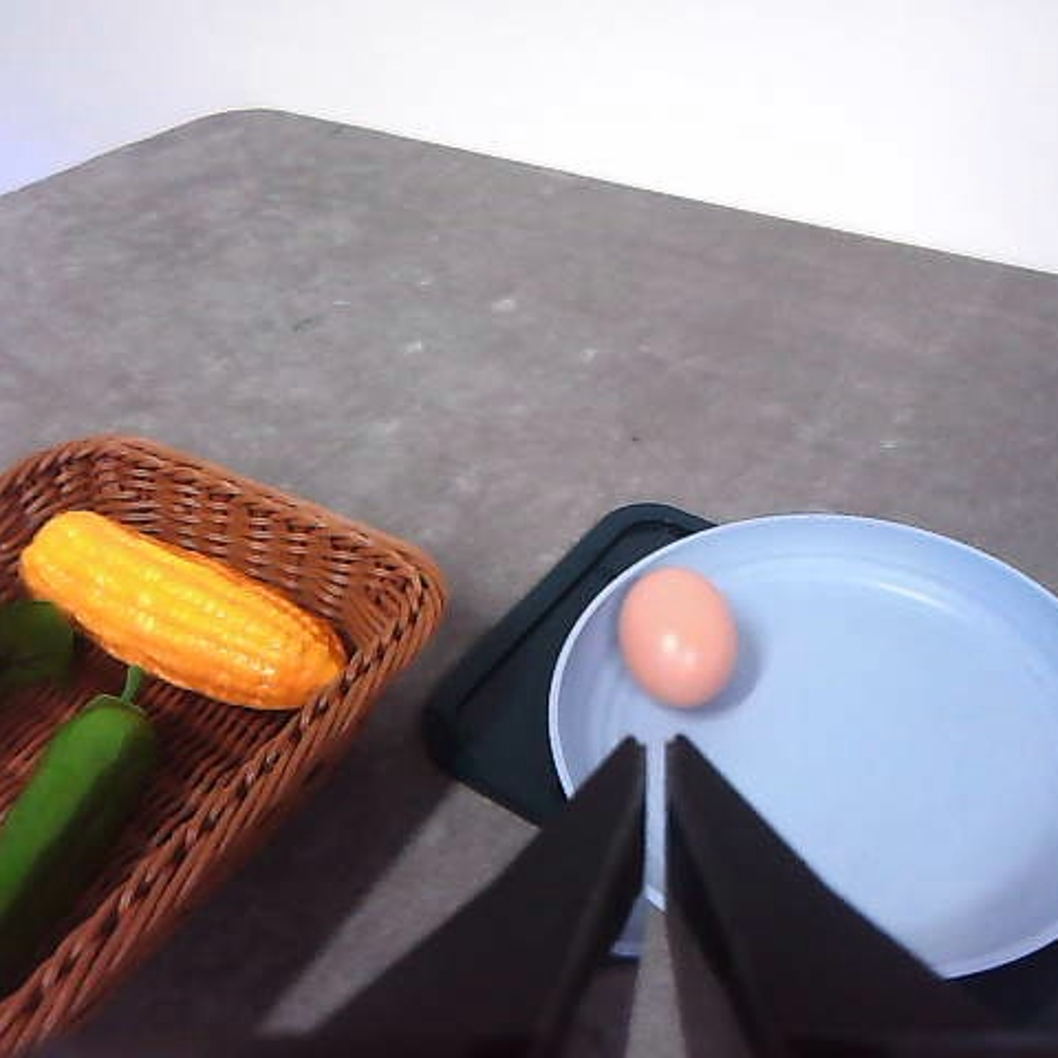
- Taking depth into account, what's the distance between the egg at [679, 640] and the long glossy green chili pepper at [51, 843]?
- 20.0 cm.
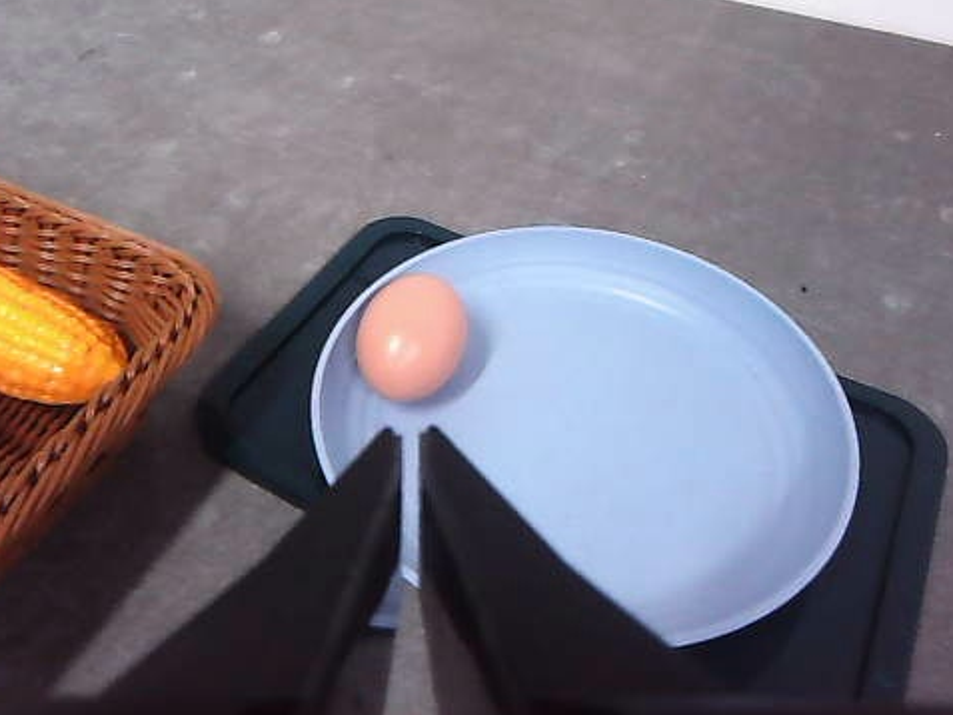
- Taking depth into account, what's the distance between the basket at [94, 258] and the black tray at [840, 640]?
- 30.6 cm.
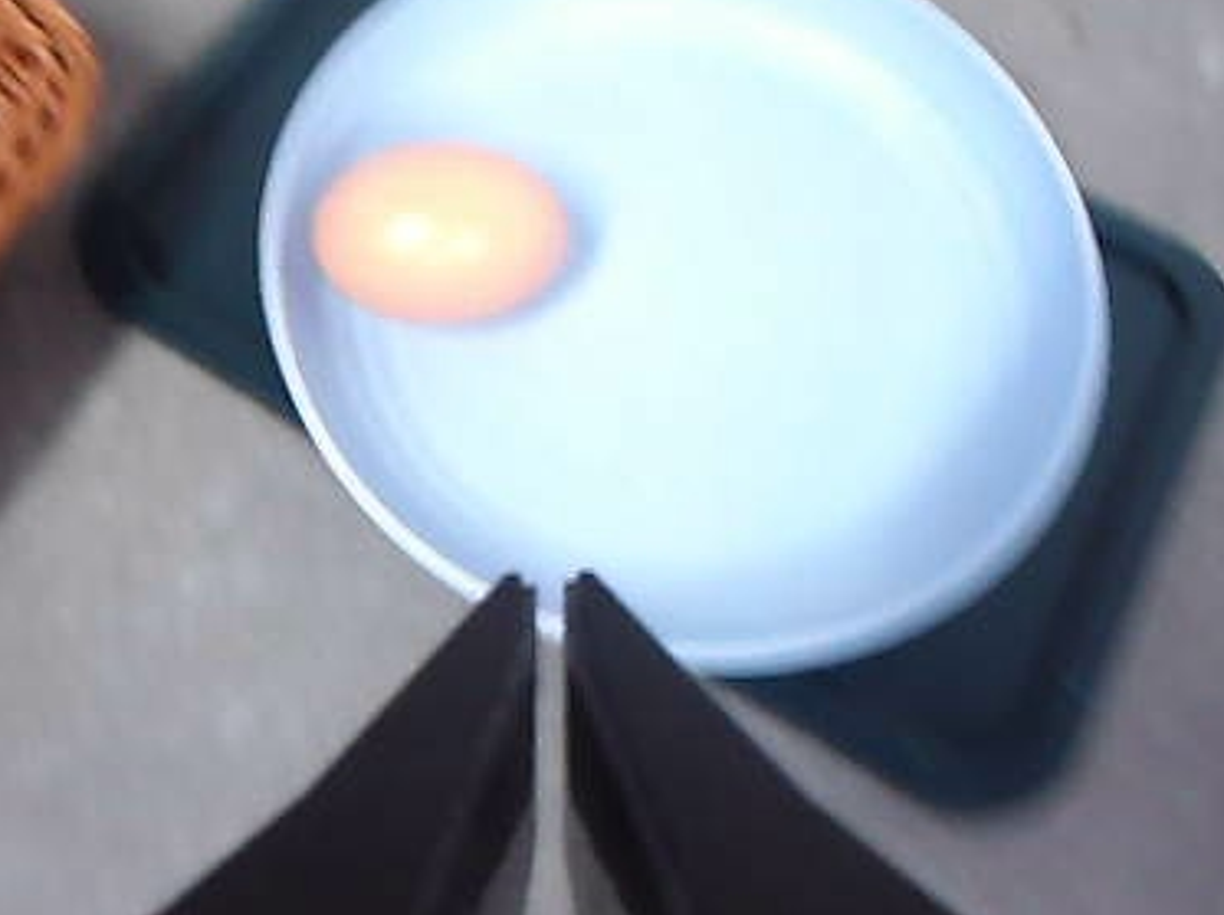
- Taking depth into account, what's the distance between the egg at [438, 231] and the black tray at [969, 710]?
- 16.2 cm.
